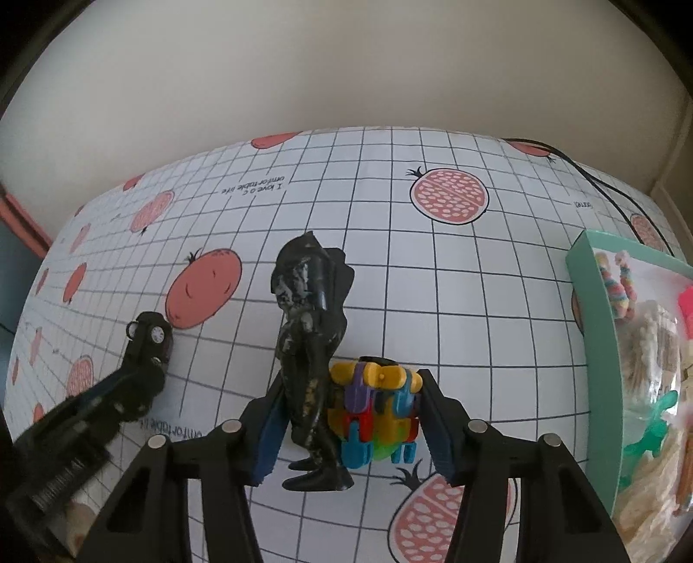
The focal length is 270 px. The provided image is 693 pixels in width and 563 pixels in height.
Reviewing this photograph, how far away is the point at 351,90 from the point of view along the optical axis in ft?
0.85

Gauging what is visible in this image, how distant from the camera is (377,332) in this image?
0.14 m

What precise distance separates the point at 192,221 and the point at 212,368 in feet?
0.49

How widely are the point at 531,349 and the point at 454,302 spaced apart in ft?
0.17

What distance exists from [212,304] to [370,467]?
139mm

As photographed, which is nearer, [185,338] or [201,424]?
[201,424]

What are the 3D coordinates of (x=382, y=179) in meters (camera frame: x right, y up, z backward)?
(0.025, 0.102, -0.196)

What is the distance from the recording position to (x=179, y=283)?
0.576ft

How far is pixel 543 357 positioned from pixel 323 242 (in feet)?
0.51

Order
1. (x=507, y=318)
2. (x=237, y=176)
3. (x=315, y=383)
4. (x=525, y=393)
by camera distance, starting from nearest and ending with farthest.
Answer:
(x=315, y=383) < (x=525, y=393) < (x=507, y=318) < (x=237, y=176)

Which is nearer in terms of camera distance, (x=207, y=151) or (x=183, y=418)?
(x=183, y=418)

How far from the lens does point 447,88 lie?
0.23 meters

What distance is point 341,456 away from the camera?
8.0 cm

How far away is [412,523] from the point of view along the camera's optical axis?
93 millimetres

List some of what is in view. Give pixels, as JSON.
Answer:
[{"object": "black cable", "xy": [592, 179]}]

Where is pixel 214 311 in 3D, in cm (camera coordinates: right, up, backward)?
(-9.0, -0.3, -15.9)

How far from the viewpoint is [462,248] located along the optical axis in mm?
158

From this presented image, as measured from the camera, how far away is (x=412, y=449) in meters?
0.09
